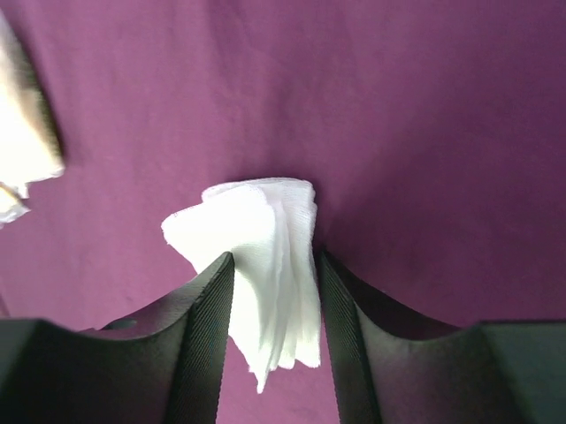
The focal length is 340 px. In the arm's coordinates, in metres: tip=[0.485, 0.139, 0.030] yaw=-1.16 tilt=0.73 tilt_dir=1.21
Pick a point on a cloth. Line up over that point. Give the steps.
Cloth: pixel (260, 220)
Going straight down, the gripper lands at: (276, 257)
Gap right in the picture ≈ -0.001 m
Gap up in the picture ≈ 0.020 m
Picture right, in the arm's axes = (cos(yaw), sin(yaw)) = (cos(-1.16), sin(-1.16)) = (0.399, -0.917)
Picture up, in the arm's axes = (-sin(yaw), cos(yaw)) = (0.917, 0.399)
Move = gap right · picture right + gap up · picture up = -0.001 · (0.399, -0.917) + 0.020 · (0.917, 0.399) = (0.018, 0.009) m
Goal = tip + move = (0.485, 0.139) + (0.018, 0.009) = (0.503, 0.148) m
Distance to move = √(0.018² + 0.009²) = 0.02012 m
Lined up already (within 0.02 m)? 0.02012 ≥ 0.02, so no
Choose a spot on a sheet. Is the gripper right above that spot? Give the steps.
Sheet: pixel (417, 110)
Going straight down, the gripper lands at: (276, 257)
Gap right in the picture ≈ 0.049 m
Gap up in the picture ≈ 0.064 m
Picture right, in the arm's axes = (cos(yaw), sin(yaw)) = (cos(-1.16), sin(-1.16)) = (0.399, -0.917)
Picture up, in the arm's axes = (-sin(yaw), cos(yaw)) = (0.917, 0.399)
Move = gap right · picture right + gap up · picture up = 0.049 · (0.399, -0.917) + 0.064 · (0.917, 0.399) = (0.078, -0.019) m
Goal = tip + move = (0.485, 0.139) + (0.078, -0.019) = (0.563, 0.120) m
Distance to move = √(0.078² + (-0.019)²) = 0.080 m
Lined up (within 0.02 m)? 0.080 ≥ 0.02, so no
